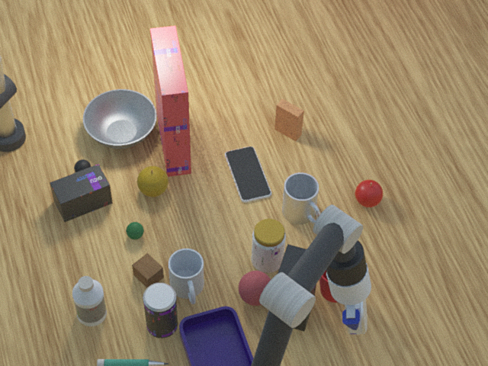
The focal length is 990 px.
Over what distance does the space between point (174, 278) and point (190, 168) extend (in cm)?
32.7

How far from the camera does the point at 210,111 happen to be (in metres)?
2.431

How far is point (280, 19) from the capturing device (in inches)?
103.40

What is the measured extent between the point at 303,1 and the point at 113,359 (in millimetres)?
1149

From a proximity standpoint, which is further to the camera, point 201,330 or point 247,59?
point 247,59

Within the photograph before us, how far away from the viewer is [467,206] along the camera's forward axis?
227.9cm

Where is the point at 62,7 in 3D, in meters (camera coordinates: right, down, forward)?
(-0.483, -0.467, 2.636)

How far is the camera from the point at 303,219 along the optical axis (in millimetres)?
2222

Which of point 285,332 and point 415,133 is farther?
point 415,133

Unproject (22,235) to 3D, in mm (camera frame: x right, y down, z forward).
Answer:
(-492, 116, 2205)

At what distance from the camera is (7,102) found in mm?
2246

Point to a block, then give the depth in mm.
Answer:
[148, 271], 2108 mm

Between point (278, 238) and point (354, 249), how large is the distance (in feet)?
1.132

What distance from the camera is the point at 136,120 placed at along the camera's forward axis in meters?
2.402

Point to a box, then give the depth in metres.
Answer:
(289,120), 2.337 metres

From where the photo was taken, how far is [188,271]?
2.154 meters

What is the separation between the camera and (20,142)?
7.674 feet

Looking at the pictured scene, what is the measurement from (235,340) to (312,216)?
1.151ft

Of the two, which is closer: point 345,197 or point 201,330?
point 201,330
